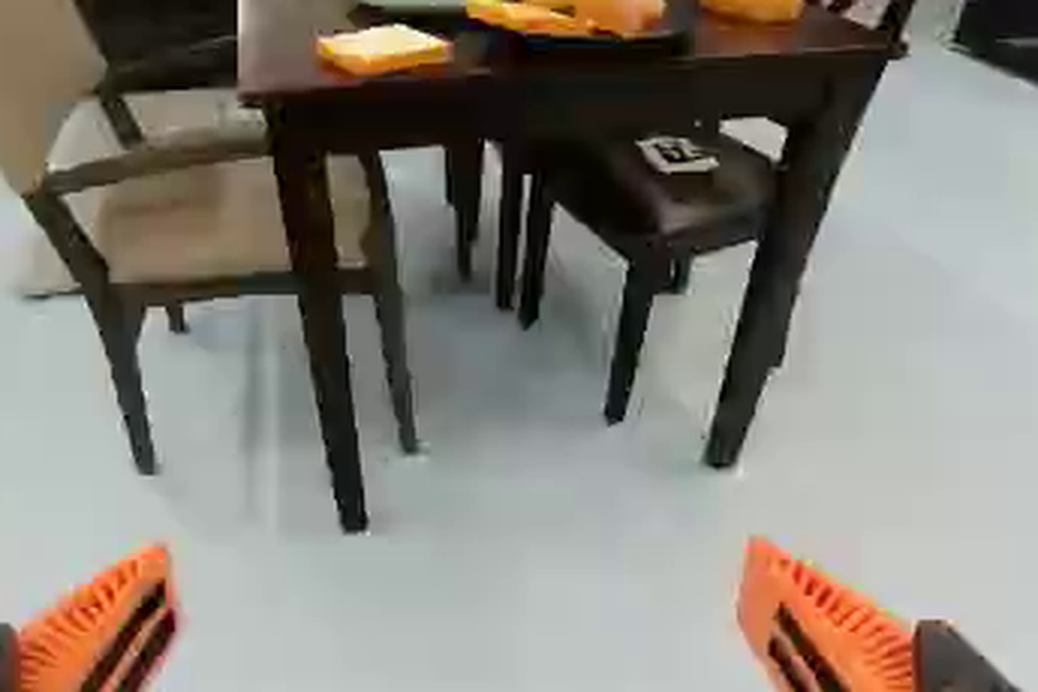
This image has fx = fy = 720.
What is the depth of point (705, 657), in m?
1.052
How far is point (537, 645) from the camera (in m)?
1.063
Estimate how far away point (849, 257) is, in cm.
189.6
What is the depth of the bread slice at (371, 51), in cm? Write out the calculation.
Physical span ≈ 14.2 cm
Endpoints: (321, 58), (449, 42)
Apparent span = √((449 - 321)² + (58 - 42)²) = 129 px
Distance = focal length · physical span / apparent span = 720 · 14.2 / 129 = 79.3 cm
